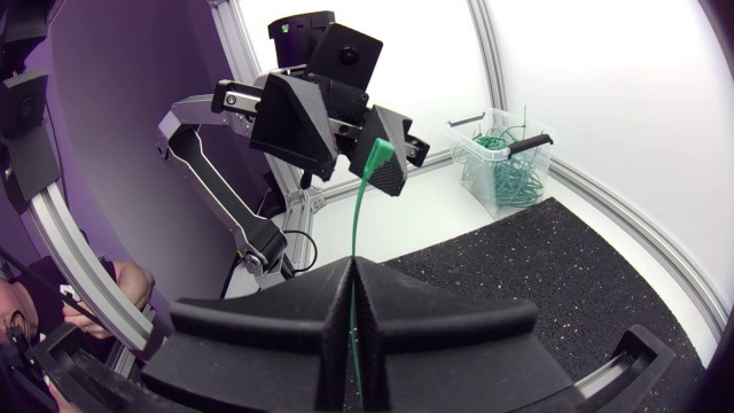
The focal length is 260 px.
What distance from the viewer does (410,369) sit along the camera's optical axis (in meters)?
0.04

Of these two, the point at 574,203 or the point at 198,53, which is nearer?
the point at 574,203

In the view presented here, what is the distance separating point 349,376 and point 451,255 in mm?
284

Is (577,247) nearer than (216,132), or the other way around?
(577,247)

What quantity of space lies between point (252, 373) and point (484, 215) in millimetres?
594

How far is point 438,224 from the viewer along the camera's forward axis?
0.57m

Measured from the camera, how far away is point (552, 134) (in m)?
0.40

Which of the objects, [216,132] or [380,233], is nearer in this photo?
[380,233]

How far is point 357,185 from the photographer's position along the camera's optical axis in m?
0.82

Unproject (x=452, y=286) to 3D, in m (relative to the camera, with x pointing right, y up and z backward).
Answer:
(0.161, -0.155, -0.398)

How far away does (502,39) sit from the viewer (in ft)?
1.98

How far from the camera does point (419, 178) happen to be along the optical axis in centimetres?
79.6

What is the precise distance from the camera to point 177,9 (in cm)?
169.2

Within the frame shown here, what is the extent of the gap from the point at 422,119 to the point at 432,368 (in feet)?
2.67

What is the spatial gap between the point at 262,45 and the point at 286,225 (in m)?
0.53

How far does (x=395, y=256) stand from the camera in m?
0.53

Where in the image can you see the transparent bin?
[494, 115]

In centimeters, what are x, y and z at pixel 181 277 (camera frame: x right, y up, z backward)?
(-109.0, -52.1, -130.6)
